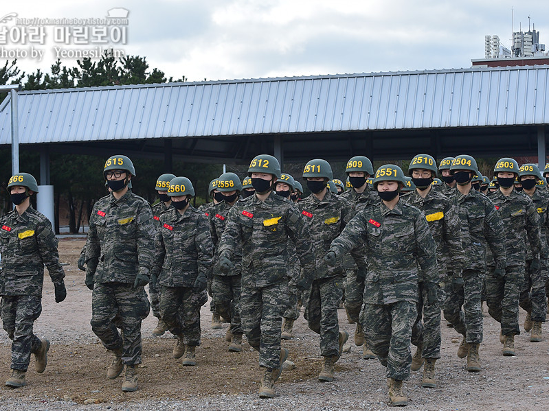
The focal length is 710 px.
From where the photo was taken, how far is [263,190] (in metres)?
7.73

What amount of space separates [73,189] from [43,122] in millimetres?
15713

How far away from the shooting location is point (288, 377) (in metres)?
8.18

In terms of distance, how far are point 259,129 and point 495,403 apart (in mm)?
19987

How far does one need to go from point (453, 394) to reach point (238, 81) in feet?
69.5

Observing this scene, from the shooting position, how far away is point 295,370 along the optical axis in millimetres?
8538

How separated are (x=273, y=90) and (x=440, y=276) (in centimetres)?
1954

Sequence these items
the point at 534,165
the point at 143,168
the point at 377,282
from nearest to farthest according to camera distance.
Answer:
the point at 377,282
the point at 534,165
the point at 143,168

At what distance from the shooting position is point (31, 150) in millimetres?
31427

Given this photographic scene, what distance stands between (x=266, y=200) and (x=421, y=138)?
23.7 meters

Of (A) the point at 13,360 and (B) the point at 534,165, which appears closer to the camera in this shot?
(A) the point at 13,360

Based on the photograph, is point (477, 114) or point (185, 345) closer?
point (185, 345)

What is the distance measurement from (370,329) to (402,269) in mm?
680

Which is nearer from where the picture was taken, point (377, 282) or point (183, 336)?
point (377, 282)

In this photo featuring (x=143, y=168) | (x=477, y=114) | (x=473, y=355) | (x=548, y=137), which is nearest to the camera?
(x=473, y=355)

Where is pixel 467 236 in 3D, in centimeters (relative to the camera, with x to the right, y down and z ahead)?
(235, 38, 868)

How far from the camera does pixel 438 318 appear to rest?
24.8 ft

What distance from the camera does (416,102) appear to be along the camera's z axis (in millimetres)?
24936

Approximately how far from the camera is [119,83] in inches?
1961

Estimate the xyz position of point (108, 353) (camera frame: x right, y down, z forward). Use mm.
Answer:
(-2252, 2001, 9672)

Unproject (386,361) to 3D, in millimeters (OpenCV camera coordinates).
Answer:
(1119, 1565, 7121)

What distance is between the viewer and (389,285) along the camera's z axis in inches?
274

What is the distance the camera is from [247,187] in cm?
1258
